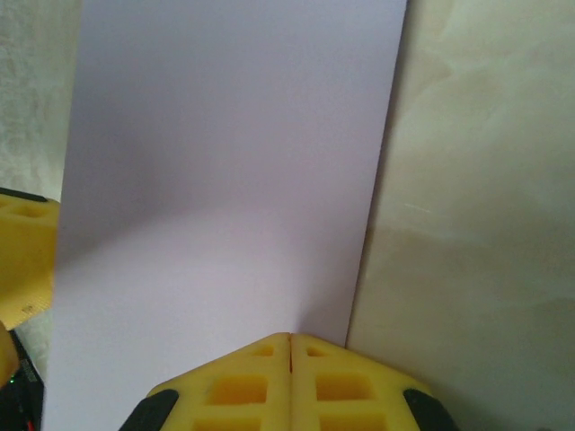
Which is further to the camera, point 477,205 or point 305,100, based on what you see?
point 305,100

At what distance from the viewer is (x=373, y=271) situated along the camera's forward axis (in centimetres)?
7.6

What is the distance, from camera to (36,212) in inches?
4.89

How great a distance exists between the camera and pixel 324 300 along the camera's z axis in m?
0.086

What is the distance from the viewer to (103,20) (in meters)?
0.112

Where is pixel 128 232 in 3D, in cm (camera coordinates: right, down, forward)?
(-5.0, 0.4, 11.1)

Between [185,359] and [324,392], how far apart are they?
54 millimetres

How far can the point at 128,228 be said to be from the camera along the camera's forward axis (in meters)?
0.111

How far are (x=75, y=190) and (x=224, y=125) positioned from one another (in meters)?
0.059

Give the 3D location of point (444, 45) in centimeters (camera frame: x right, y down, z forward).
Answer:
(2.7, -3.0, 6.0)

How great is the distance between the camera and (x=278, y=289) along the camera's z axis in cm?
9.4

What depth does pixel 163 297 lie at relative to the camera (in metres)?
0.108

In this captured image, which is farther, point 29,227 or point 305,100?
point 29,227

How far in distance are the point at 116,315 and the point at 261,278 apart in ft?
0.185

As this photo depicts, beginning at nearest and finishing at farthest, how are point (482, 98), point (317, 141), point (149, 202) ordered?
point (482, 98)
point (317, 141)
point (149, 202)

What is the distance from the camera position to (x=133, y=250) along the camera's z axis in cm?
11.1

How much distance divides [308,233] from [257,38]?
1.92 inches

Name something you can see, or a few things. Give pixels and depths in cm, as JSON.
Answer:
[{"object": "table", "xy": [485, 224], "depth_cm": 6.0}]
